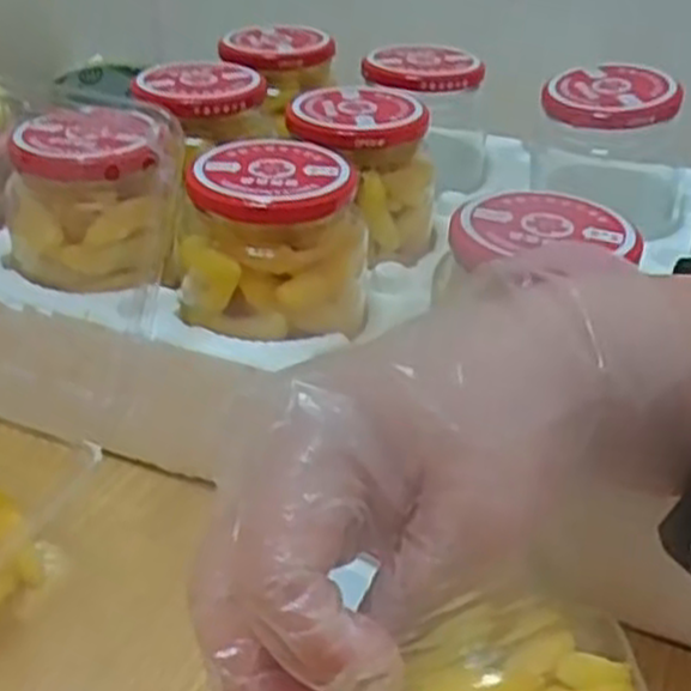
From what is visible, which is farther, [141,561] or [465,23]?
[465,23]

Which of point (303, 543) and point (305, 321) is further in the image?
point (305, 321)

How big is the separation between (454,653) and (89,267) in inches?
10.65

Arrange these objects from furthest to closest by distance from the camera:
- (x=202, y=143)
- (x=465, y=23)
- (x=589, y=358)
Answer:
(x=465, y=23) → (x=202, y=143) → (x=589, y=358)

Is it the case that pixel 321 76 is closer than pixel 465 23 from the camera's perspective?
Yes

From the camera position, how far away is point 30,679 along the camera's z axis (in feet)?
1.121

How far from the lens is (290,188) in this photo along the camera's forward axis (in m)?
0.382

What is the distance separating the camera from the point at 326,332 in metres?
0.402

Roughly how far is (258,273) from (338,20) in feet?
1.499

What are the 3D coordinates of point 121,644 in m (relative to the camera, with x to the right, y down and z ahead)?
(-0.085, 0.114, 0.353)

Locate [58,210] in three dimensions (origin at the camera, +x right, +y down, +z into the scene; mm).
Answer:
(-130, -61, 422)

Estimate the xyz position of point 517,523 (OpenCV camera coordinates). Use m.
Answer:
(0.043, 0.044, 0.233)

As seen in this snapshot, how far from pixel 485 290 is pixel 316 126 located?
202mm

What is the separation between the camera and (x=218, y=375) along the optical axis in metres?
0.382

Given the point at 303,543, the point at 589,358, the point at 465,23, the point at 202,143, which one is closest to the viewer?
the point at 303,543

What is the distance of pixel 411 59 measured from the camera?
21.64 inches

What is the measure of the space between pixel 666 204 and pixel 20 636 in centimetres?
41.1

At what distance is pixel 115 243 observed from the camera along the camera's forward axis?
0.418 m

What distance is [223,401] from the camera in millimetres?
381

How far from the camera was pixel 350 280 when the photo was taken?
412mm

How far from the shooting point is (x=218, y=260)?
1.280 feet

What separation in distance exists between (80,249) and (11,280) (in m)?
0.040
